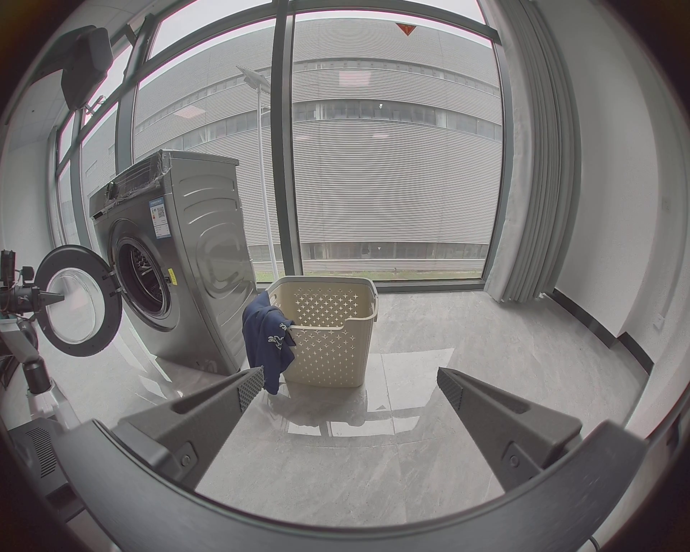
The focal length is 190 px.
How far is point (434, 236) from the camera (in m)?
1.191
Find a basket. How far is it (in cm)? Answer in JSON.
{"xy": [334, 311], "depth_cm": 75.9}
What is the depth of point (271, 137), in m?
0.797
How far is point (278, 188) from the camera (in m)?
0.915
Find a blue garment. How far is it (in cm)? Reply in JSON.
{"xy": [264, 325], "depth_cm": 47.8}
